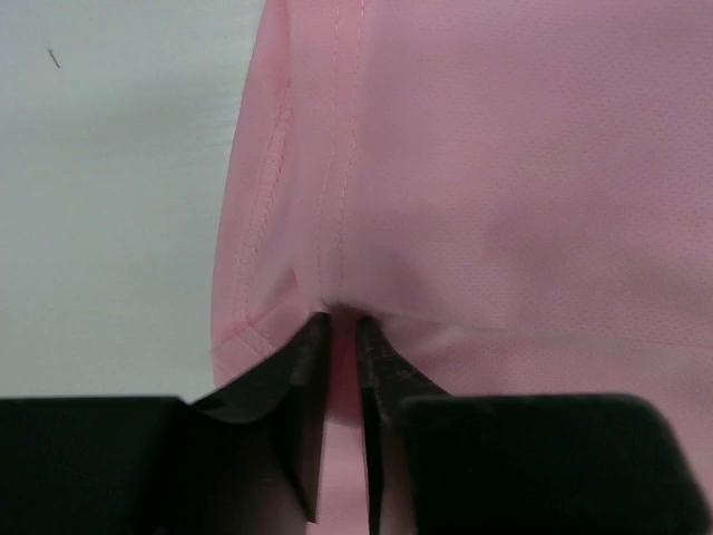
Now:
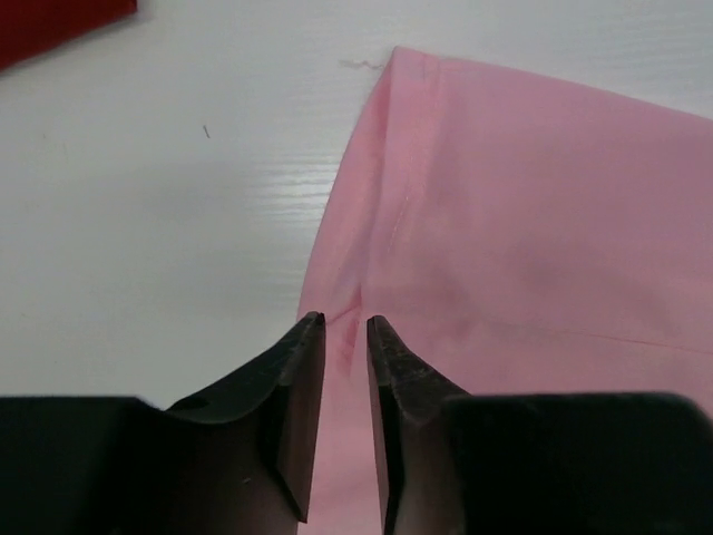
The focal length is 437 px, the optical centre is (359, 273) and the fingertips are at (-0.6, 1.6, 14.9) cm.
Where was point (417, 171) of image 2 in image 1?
[344, 108]
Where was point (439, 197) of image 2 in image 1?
[379, 149]
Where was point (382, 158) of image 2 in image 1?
[293, 91]
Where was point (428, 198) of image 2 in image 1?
[364, 151]
